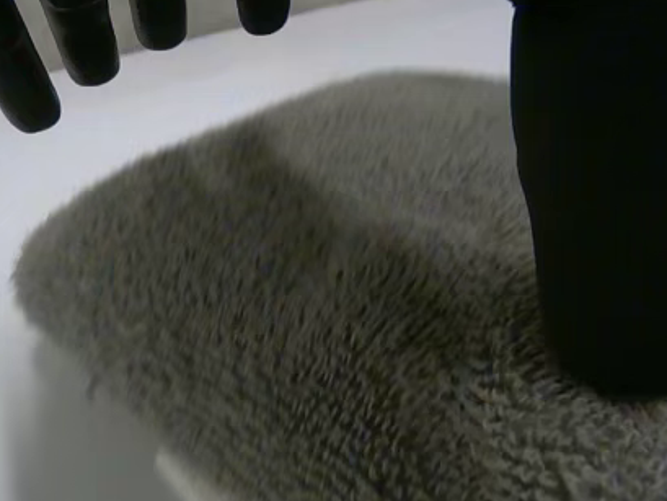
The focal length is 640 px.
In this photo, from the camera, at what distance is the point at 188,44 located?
25.26 inches

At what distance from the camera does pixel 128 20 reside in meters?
0.617

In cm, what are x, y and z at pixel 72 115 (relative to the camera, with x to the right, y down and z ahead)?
(-21.7, -11.3, 52.1)

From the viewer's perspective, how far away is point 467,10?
624 millimetres

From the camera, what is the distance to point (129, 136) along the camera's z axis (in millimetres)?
478

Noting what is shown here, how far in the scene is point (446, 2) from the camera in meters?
0.670

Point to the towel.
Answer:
[382, 366]

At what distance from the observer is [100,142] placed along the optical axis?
476 millimetres

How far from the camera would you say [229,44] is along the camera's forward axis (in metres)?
0.629

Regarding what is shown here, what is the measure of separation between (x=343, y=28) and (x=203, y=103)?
0.195 metres

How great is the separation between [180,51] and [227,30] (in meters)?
0.071

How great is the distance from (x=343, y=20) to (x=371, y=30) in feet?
0.185

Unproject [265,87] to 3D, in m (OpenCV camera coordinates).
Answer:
(-0.056, -0.132, 0.520)

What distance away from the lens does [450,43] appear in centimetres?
54.1
